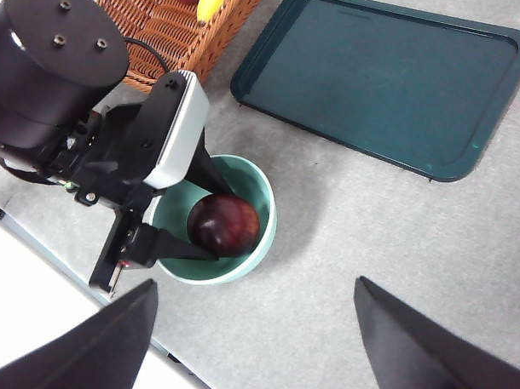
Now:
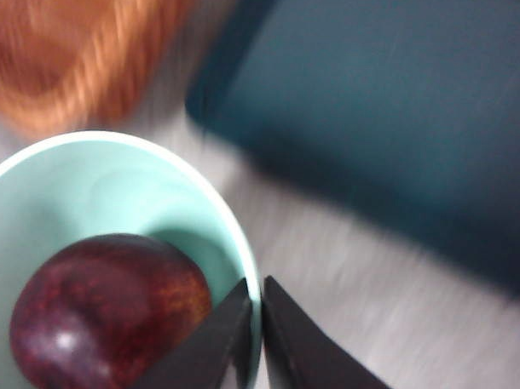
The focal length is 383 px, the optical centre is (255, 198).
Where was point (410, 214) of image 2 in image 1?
[359, 132]
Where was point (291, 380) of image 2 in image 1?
on the gripper
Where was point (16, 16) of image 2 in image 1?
[128, 29]
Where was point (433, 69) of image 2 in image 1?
[376, 58]
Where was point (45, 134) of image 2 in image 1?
hidden
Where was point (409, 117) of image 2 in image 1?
[362, 83]
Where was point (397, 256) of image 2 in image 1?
[351, 154]
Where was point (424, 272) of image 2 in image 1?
[365, 161]
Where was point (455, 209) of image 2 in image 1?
[382, 128]
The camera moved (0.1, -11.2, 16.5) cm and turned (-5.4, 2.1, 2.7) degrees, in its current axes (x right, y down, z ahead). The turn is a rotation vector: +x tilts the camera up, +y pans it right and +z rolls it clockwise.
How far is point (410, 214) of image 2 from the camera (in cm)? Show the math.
Same point in image 1: (359, 132)
Lens distortion: small
With the camera's turn undone = (359, 132) rotated by (5.4, -2.1, -2.7) degrees = (342, 90)
Shift in y = 90 - 214 = -124 px
Pixels from centre = 90 - 198 = -108 px
Depth = (focal length · move down - pixels from centre · move ahead) / shift = (383 · (-11.2) - (-108) · 16.5) / (-124) = (-4289.6 - (-1782)) / (-124) = -2507.6 / (-124) = 20.2 cm
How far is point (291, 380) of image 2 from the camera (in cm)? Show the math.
Same point in image 1: it moves with the camera, so can't triangulate
Depth by eye ≈ 7.6 cm
